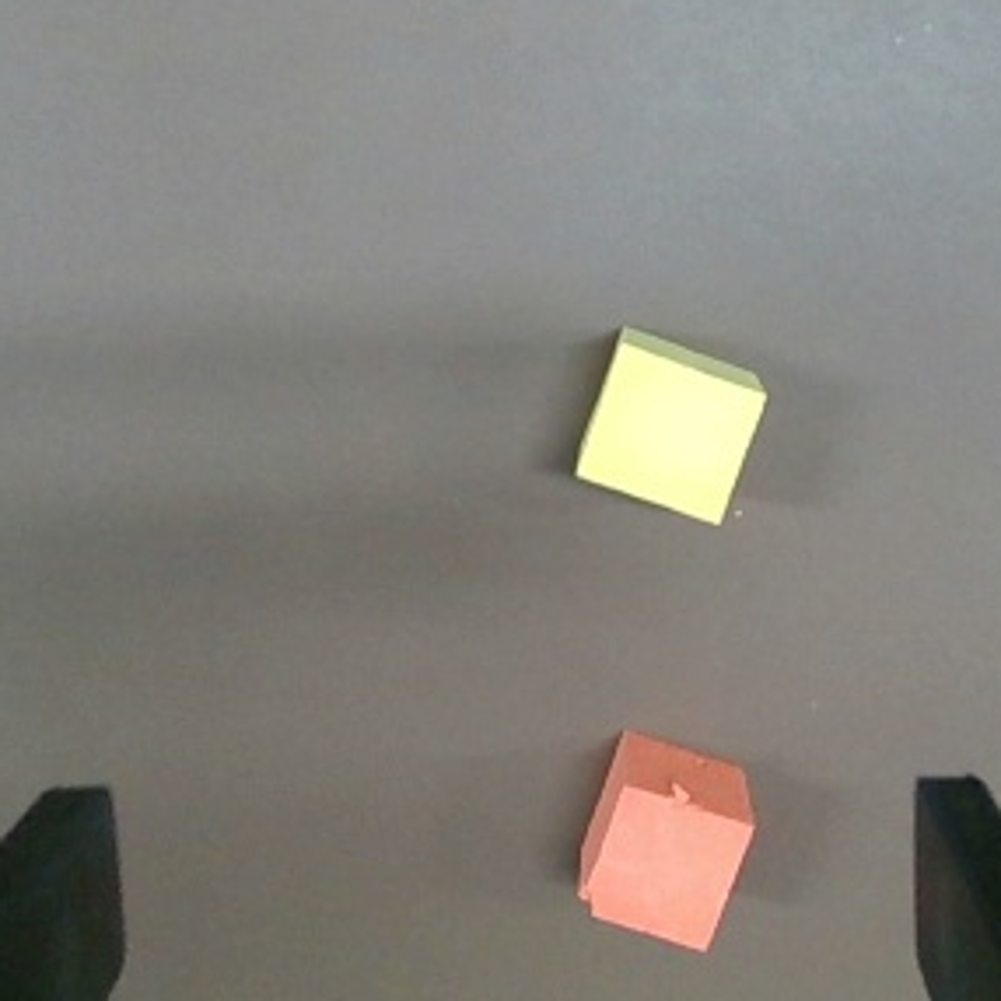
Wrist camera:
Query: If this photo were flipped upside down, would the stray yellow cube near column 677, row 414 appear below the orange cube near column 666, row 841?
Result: yes
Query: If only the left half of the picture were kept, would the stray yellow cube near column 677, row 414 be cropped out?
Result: yes
